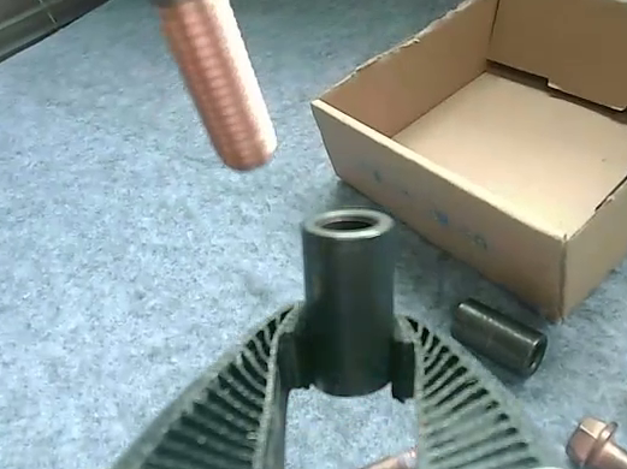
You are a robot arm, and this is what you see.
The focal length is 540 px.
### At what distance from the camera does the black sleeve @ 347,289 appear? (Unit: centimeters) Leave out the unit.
11

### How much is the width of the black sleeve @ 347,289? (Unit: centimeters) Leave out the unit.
2

